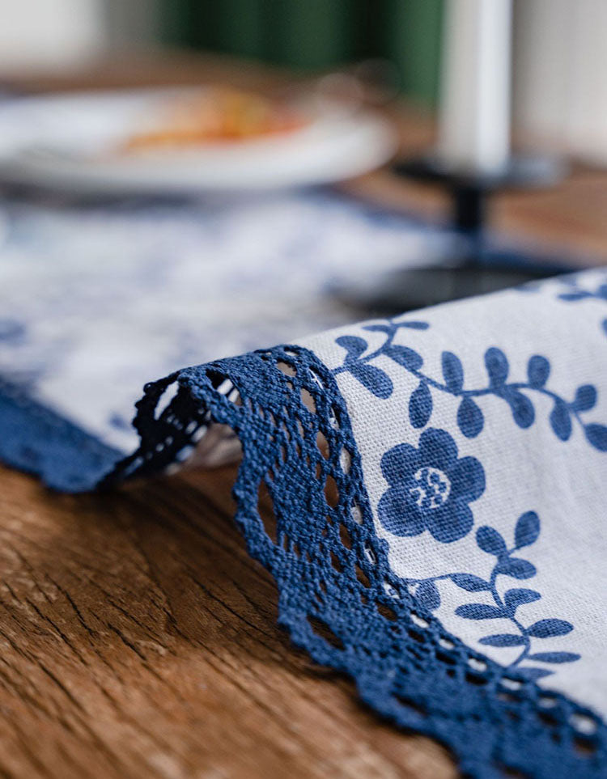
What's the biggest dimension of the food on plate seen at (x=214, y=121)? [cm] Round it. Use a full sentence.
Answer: The physical length of the food on plate seen at (x=214, y=121) comes to roughly 11 cm.
